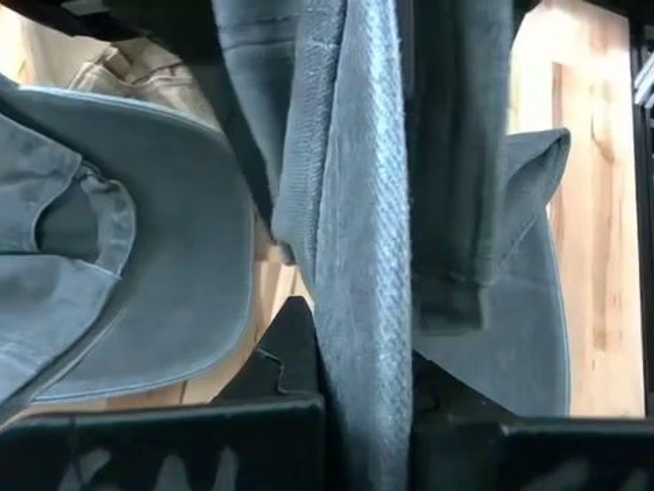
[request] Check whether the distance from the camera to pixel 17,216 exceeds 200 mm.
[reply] yes
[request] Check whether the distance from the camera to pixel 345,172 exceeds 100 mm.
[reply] no
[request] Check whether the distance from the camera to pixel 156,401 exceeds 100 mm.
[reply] yes
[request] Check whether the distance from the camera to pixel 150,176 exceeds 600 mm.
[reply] no
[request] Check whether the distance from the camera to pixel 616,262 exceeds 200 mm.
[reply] yes
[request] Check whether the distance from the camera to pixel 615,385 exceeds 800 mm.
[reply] no
